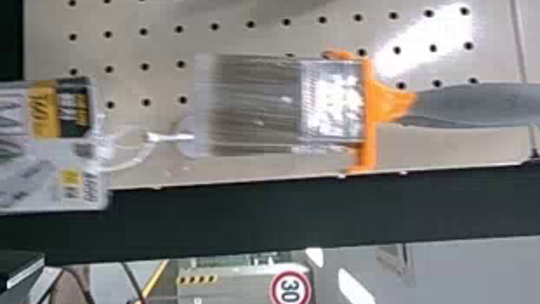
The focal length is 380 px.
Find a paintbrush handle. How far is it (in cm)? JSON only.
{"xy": [485, 105], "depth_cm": 20.4}
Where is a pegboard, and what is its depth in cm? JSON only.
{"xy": [150, 2], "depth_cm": 31.0}
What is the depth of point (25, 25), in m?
0.310
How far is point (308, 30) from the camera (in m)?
0.306
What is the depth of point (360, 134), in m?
0.203
